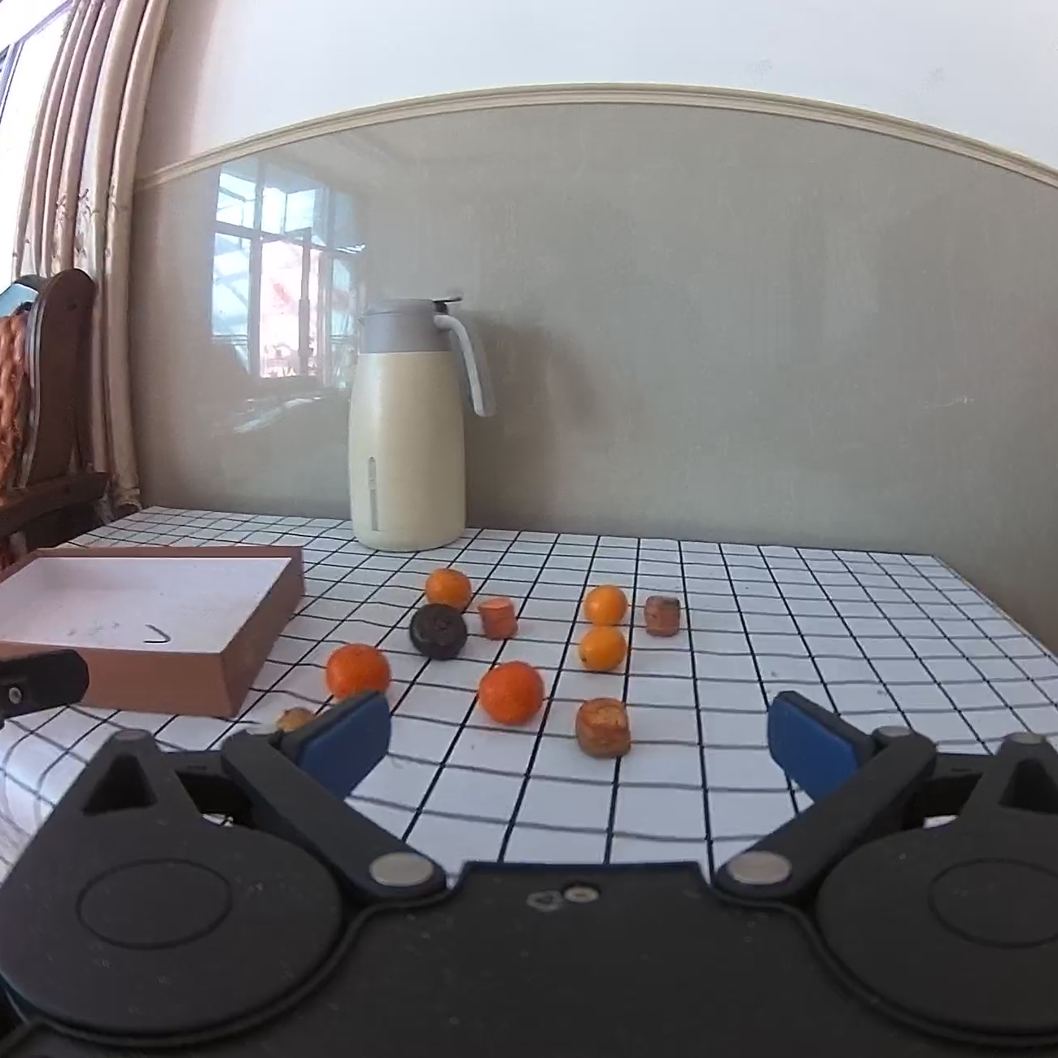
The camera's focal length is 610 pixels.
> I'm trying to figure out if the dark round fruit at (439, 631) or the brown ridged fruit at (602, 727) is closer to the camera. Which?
the brown ridged fruit
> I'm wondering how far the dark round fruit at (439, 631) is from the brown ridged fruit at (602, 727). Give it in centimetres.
approx. 15.5 cm
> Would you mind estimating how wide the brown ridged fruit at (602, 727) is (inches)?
approx. 1.2 in
